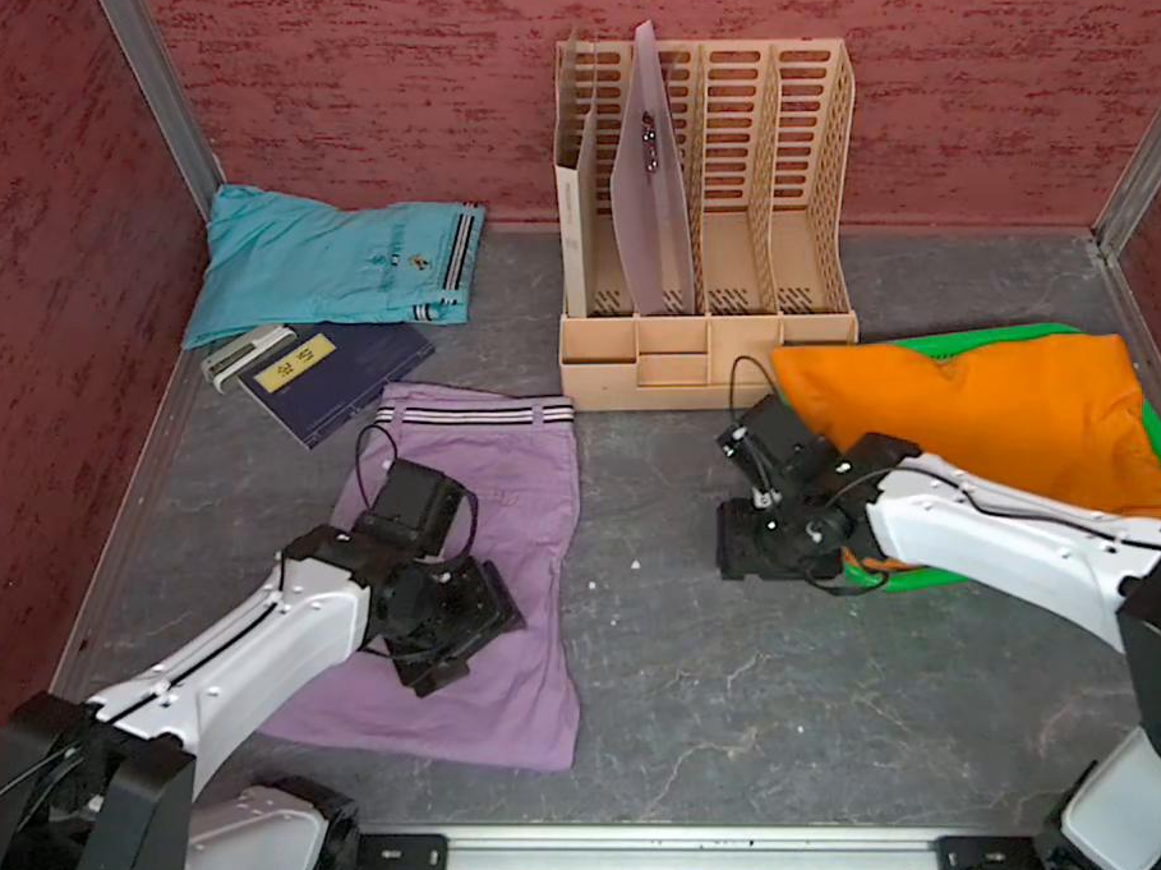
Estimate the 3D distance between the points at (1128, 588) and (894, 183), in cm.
80.8
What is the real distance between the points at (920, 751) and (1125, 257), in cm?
76.2
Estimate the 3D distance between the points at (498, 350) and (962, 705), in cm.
61.9
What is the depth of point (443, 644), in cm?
76.1
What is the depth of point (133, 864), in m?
0.409
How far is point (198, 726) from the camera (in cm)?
46.1
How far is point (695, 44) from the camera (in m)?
1.044
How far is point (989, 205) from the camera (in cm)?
124.1
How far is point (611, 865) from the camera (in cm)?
77.5
